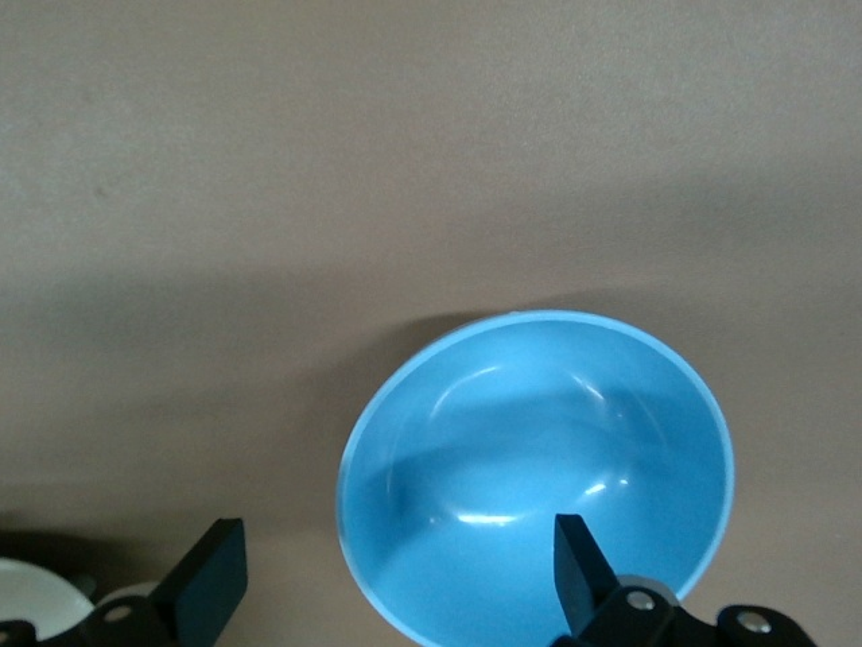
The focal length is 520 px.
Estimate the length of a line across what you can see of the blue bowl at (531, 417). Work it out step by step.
Physical size ≈ 13.1 cm
Edge pixels: (341, 541), (719, 411)
Size in pixels = sqrt((719 - 341)^2 + (541 - 411)^2) = 400 px
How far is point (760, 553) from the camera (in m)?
0.250
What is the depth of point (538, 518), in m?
0.222
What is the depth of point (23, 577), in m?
0.209
